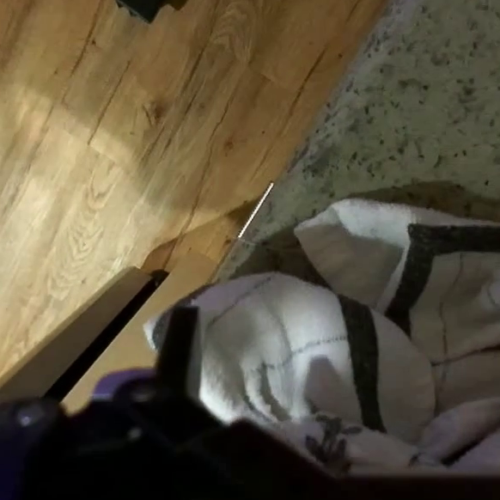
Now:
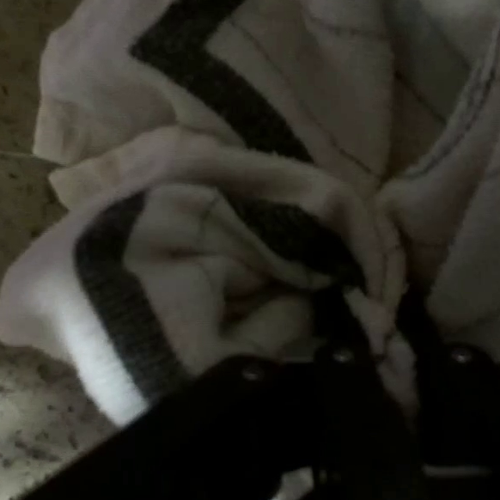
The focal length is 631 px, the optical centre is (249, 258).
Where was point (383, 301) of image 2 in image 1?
moved
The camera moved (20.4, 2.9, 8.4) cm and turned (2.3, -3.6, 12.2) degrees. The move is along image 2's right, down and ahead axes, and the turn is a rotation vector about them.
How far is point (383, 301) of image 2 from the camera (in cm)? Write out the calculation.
In image 1: it moved, so can't triangulate
Depth by eye ≈ 14.8 cm
